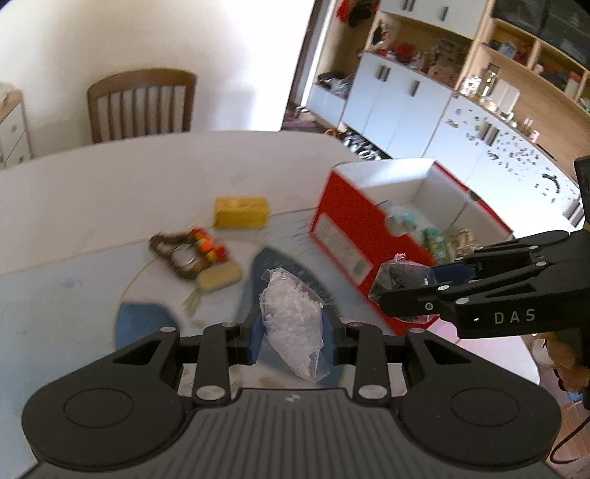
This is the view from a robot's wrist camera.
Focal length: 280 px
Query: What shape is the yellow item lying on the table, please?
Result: The yellow item is rectangular, like a small block.
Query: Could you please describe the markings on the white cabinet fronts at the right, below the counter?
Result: The white cabinet fronts have small dark marks scattered across them.
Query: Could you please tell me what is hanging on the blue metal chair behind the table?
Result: The chair behind the table is actually brown and looks wooden, and nothing can be seen hanging on it.
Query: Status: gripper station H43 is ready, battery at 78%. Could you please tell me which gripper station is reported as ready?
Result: The station reported as ready is H43.
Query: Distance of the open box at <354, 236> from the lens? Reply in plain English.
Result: 31.8 cm or so.
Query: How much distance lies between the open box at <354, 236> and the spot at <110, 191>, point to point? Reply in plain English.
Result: Roughly 36.0 cm.
